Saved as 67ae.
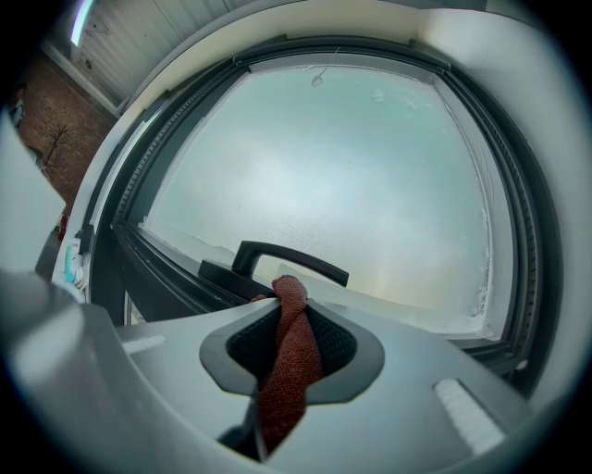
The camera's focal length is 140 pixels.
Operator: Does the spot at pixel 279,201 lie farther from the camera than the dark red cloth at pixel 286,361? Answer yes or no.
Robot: Yes.
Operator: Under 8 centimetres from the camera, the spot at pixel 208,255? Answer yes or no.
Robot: No.
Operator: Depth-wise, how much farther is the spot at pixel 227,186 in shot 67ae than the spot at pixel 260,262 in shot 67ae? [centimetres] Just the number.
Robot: 5.0
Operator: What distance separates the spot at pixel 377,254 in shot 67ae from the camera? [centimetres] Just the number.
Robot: 15.8
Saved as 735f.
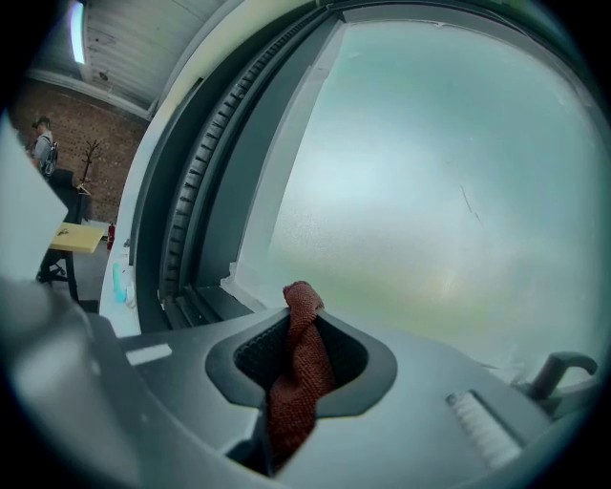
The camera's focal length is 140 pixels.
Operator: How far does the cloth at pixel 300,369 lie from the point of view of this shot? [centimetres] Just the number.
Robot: 7.4
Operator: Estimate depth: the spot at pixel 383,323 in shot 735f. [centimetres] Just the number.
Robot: 10.0
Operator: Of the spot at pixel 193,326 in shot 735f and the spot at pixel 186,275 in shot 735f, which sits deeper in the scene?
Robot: spot at pixel 186,275 in shot 735f
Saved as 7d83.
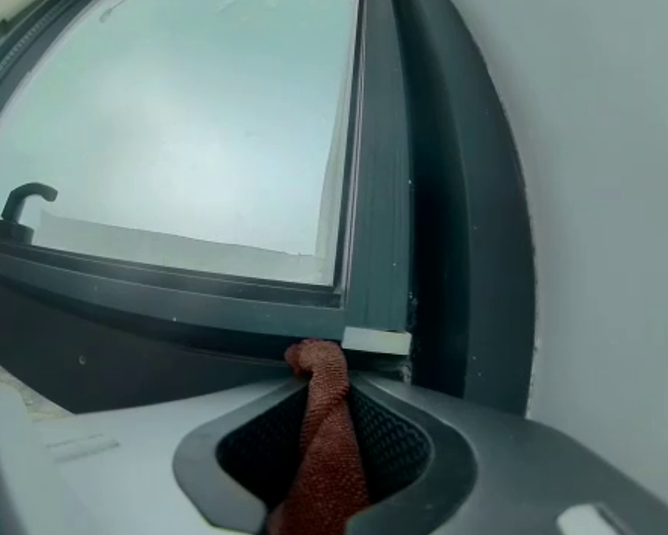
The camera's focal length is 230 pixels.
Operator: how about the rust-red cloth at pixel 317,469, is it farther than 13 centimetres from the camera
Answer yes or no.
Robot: No.
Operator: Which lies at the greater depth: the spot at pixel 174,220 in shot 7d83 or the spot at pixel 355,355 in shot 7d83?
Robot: spot at pixel 174,220 in shot 7d83
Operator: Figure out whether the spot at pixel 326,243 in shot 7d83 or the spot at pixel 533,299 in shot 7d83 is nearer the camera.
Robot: spot at pixel 533,299 in shot 7d83
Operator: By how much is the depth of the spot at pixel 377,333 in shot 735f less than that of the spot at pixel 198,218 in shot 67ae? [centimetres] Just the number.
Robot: 12.8
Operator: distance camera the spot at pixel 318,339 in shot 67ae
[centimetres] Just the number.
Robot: 8.0
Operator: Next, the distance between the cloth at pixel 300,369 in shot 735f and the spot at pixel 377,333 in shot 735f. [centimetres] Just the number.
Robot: 6.9
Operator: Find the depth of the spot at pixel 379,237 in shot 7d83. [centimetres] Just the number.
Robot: 10.9
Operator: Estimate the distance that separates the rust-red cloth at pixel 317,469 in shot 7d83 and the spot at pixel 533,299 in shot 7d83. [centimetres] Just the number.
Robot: 12.2
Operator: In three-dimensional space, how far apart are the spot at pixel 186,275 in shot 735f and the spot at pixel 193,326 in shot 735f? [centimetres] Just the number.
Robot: 5.9
